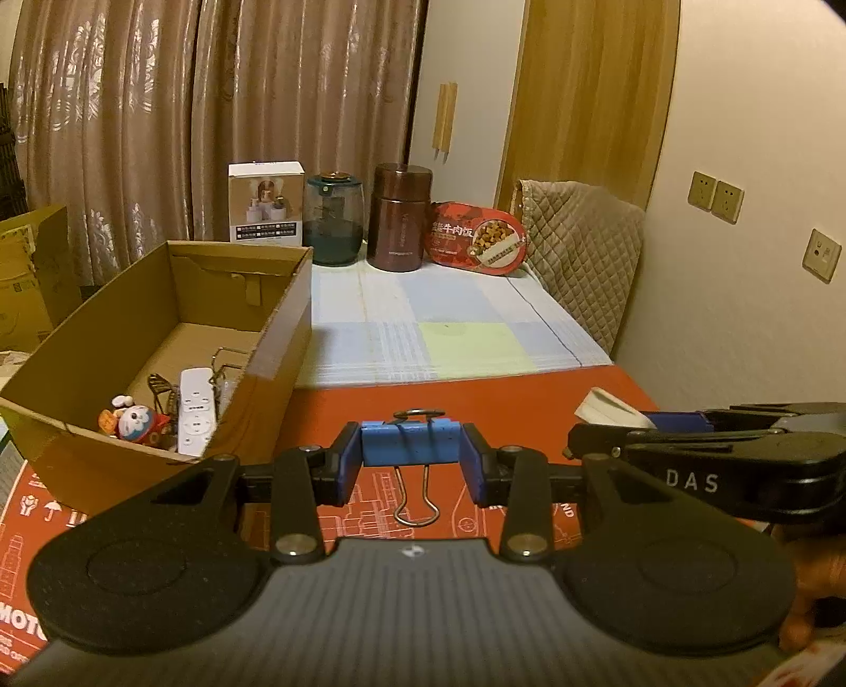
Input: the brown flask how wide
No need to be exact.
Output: 10 centimeters.
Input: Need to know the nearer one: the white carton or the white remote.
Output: The white remote.
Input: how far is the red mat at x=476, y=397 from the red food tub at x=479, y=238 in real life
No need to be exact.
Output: 40 centimeters.
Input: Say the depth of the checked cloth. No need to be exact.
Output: 59 centimeters.
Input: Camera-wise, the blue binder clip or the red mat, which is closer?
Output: The blue binder clip.
